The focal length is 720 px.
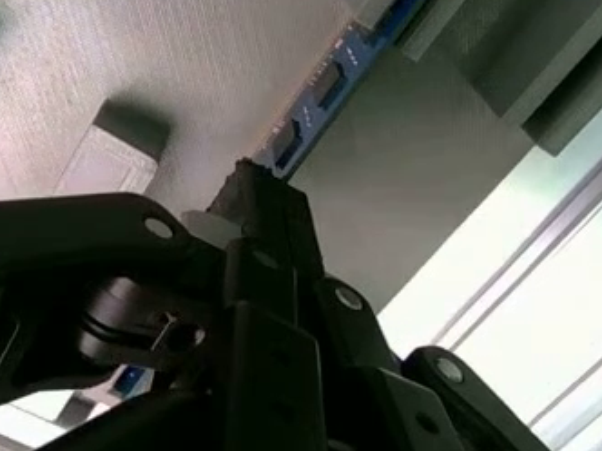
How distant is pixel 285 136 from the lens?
162 mm

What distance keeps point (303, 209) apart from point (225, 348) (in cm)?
6.4

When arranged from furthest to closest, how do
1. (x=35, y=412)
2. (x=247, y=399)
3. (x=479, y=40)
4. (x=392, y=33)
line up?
(x=35, y=412) > (x=479, y=40) > (x=392, y=33) > (x=247, y=399)

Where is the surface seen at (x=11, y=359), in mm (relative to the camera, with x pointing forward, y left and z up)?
(97, 41, -19)

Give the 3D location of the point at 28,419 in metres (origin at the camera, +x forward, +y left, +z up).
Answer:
(0.217, 0.087, -0.062)

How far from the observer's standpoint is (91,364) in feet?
0.35

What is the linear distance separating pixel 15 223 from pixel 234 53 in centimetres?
7.7

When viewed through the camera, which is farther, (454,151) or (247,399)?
(454,151)

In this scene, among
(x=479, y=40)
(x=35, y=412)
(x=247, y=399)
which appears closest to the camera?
(x=247, y=399)

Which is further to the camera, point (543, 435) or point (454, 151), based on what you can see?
point (543, 435)

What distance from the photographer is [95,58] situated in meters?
0.16

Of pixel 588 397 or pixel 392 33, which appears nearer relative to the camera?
pixel 392 33

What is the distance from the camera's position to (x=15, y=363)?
0.10 metres

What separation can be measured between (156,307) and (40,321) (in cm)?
1.7

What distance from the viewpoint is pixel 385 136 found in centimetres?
17.1

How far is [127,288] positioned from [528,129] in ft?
0.29

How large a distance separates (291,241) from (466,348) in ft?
0.31

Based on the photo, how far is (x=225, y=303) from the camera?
4.15 inches

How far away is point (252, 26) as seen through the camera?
0.16m

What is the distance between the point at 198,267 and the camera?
0.388ft

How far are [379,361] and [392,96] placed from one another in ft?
0.24

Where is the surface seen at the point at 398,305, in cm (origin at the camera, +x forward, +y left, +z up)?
(20.2, -2.6, -2.2)

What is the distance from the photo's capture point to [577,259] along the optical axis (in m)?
0.20
